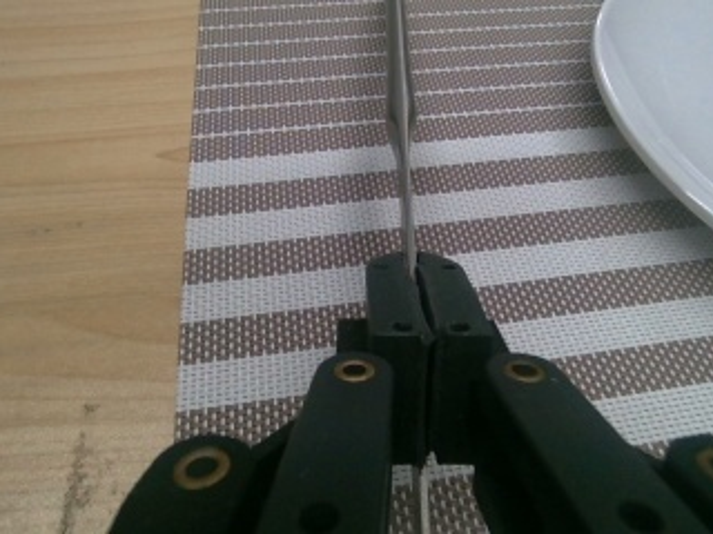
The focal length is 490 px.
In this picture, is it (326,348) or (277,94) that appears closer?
(326,348)

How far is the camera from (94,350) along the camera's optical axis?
11.9 centimetres

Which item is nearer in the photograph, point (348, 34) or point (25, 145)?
point (25, 145)

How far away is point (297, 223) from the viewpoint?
5.54 inches

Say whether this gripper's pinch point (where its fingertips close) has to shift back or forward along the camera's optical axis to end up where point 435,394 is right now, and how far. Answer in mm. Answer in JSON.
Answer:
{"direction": "back", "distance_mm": 39}

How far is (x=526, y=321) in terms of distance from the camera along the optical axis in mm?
124

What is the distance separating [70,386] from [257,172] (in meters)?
0.078

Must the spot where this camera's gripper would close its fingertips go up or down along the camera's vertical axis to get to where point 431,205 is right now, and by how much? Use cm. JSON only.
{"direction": "up", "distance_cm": 2.6}

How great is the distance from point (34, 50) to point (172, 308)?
13.5cm

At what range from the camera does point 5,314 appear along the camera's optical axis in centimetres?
12.4

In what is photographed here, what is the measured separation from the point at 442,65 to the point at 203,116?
90mm

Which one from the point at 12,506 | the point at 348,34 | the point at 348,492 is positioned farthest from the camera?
the point at 348,34

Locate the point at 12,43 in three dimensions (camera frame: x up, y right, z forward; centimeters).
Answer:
(8.7, -13.3, 18.7)

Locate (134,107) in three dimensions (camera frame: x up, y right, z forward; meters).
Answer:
(0.055, -0.077, 0.168)

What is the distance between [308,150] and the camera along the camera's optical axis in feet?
0.515

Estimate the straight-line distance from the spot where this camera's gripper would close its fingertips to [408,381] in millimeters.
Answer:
41

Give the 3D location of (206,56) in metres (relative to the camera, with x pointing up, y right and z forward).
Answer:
(0.080, -0.057, 0.184)

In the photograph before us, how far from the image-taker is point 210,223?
0.461 ft

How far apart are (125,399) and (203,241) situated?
47mm

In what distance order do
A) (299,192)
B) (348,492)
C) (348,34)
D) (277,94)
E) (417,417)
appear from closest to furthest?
(348,492), (417,417), (299,192), (277,94), (348,34)

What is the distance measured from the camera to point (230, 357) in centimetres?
11.8

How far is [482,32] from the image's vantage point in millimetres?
195

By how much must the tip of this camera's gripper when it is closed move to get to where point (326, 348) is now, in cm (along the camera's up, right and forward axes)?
(-1.3, -1.8, 0.6)

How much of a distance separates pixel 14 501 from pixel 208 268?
2.58 inches

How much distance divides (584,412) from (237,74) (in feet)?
0.544

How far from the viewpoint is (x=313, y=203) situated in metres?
0.145

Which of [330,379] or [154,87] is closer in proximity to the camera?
[330,379]
